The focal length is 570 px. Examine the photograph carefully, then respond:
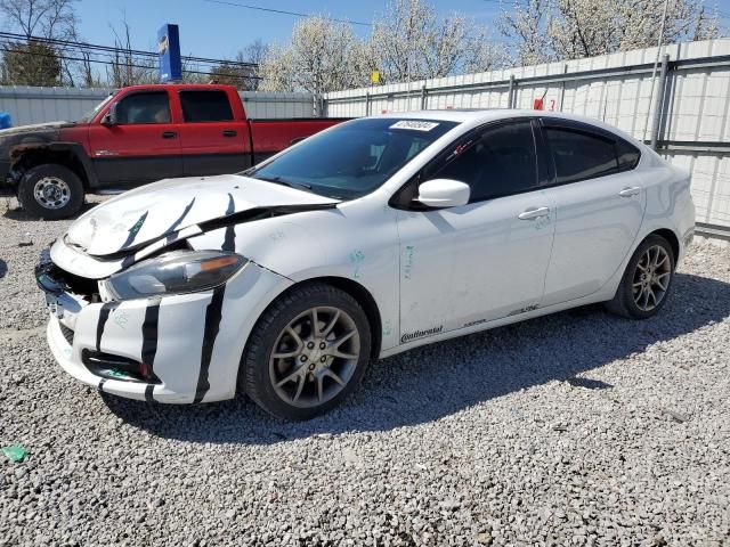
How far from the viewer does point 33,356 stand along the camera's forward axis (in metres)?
3.66

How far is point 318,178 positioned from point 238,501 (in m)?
1.92

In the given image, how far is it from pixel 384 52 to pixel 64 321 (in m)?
33.5

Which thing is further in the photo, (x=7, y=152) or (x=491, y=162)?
(x=7, y=152)

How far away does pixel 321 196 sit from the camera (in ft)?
10.4

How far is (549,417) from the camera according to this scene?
10.2 ft

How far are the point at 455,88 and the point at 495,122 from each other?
7.90m

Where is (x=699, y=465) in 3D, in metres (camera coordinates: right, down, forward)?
(1.58, 0.91, 2.71)

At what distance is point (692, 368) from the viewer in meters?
3.76

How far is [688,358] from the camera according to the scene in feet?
12.8

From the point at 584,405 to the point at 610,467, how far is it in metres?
0.60

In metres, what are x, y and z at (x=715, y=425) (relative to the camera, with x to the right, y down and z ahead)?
(1.87, 0.81, 3.06)

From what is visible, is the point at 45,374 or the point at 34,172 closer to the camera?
the point at 45,374

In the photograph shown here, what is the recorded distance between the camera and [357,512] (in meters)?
2.33

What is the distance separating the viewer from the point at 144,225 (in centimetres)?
287

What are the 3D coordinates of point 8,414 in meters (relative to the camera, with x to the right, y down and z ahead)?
(-1.84, 0.73, 2.96)

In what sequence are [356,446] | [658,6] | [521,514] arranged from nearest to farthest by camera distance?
[521,514] < [356,446] < [658,6]

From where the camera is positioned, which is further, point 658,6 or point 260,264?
point 658,6

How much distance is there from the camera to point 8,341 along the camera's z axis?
393 cm

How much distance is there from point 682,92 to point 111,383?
723 cm

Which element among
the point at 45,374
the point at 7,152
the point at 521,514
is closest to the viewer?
the point at 521,514

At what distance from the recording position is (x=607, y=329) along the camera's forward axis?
4.35m

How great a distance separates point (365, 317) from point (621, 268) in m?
2.22
